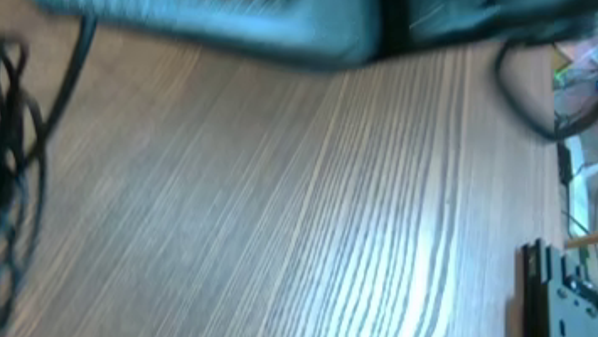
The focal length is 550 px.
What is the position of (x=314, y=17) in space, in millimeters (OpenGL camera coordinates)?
(3, 32, -122)

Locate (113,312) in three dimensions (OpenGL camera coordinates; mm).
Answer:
(-103, -80, -291)

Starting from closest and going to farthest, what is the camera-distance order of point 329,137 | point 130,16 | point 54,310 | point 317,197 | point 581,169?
point 130,16 → point 54,310 → point 317,197 → point 329,137 → point 581,169

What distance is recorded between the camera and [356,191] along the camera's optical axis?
44.4 cm

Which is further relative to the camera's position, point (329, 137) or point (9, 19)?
point (329, 137)

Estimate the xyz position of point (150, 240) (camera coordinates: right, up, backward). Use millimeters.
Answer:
(-91, -44, -325)

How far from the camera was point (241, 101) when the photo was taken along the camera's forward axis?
428mm

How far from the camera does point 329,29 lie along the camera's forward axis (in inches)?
4.80

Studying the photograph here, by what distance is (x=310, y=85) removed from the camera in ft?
1.581

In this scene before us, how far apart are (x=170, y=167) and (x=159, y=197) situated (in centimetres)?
2.6

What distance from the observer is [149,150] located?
35.8cm

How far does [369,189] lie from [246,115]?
0.118 m

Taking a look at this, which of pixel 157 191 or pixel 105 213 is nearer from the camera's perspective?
pixel 105 213

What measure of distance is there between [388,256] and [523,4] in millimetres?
338

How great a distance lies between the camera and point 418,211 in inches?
18.65

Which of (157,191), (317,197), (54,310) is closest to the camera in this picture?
(54,310)

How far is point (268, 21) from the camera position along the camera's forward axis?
123mm

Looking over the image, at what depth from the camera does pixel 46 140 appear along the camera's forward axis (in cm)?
32.2

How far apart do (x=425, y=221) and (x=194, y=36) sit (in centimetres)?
37.6

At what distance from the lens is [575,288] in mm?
493

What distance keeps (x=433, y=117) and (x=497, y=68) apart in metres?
0.182

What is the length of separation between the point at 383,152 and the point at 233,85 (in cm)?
14.6

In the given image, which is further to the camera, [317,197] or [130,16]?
[317,197]
